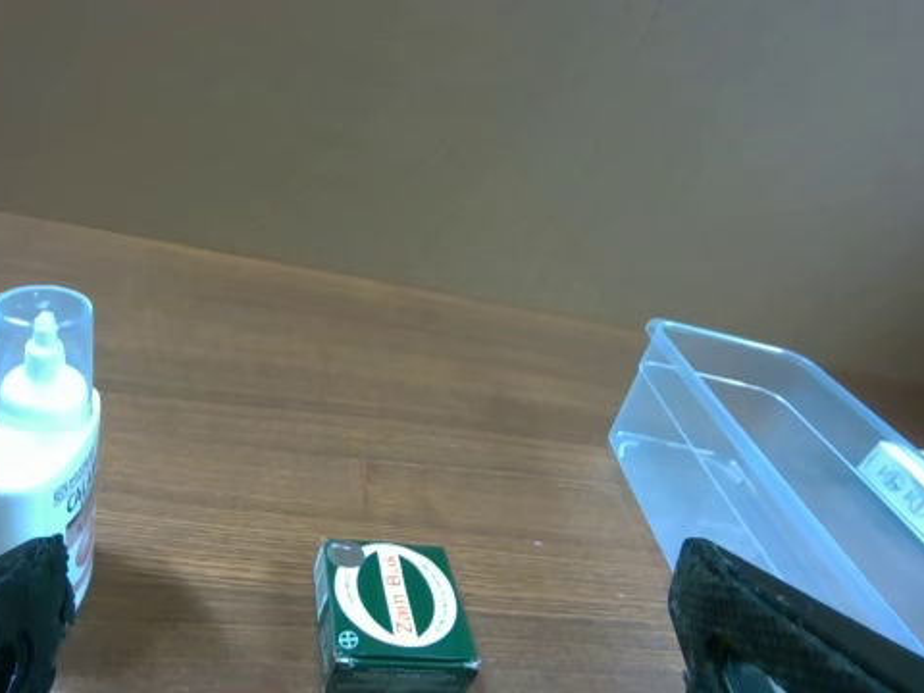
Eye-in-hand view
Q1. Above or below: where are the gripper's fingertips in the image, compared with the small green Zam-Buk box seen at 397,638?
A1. above

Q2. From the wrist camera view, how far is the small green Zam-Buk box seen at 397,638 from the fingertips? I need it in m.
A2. 0.177

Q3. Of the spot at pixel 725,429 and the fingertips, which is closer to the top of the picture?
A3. the spot at pixel 725,429

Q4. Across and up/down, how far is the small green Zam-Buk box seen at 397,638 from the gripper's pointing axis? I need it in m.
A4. right by 0.009 and down by 0.143

